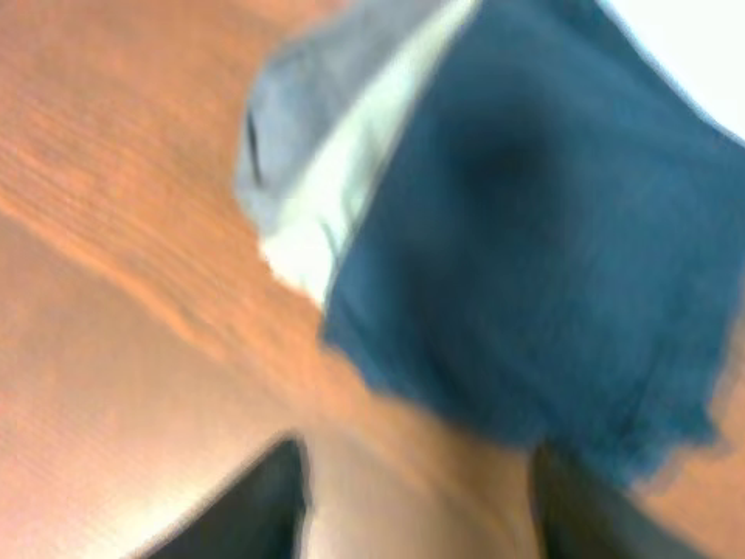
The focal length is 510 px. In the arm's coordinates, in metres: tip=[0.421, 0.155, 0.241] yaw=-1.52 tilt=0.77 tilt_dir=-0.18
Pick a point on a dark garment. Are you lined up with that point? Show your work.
Dark garment: pixel (575, 215)
Going straight down, the gripper lands at: (333, 436)
Error right in the image: about 0.141 m
Error up in the image: about 0.139 m
Image right, in the arm's axes = (cos(yaw), sin(yaw)) = (cos(-1.52), sin(-1.52)) = (0.051, -0.999)
Image up, in the arm's axes = (-sin(yaw), cos(yaw)) = (0.999, 0.051)
Move = error right * image right + error up * image up = 0.141 * (0.051, -0.999) + 0.139 * (0.999, 0.051) = (0.146, -0.134) m
New position = tip + move = (0.421, 0.155) + (0.146, -0.134) = (0.567, 0.021) m
Distance to move = sqrt(0.146^2 + (-0.134)^2) = 0.198 m
Lined up (within 0.02 m)? 0.198 >= 0.02, so no
